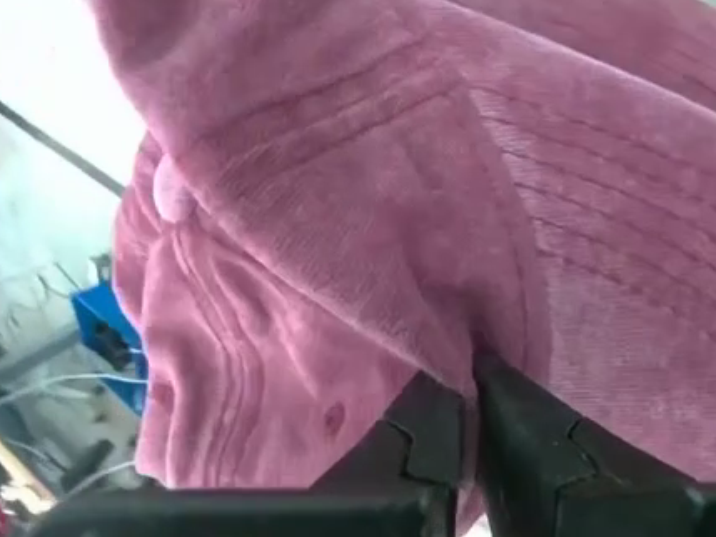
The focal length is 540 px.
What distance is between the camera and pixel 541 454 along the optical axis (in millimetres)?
64

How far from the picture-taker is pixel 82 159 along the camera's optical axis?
7.119ft

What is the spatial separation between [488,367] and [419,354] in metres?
0.015

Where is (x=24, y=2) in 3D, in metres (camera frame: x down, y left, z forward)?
(-0.895, 1.117, 1.918)

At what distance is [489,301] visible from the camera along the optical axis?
11.2cm

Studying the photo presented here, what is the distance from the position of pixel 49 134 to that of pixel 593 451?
2574 millimetres

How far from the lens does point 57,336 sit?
2640 mm

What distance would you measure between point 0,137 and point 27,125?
0.984 feet

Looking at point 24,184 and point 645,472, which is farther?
point 24,184

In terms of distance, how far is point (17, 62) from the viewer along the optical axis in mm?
2136

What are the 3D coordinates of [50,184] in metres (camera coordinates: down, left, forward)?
(-0.361, 1.311, 2.437)

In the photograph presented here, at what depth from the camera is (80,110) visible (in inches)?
79.43

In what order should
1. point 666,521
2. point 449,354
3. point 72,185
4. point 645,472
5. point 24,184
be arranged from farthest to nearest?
point 24,184 → point 72,185 → point 449,354 → point 645,472 → point 666,521

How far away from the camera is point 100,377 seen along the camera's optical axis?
2.490 meters

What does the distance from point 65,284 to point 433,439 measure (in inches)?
123.84

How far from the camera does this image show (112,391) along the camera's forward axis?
243.8cm

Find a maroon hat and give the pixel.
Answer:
(503, 232)

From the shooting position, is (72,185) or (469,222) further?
(72,185)
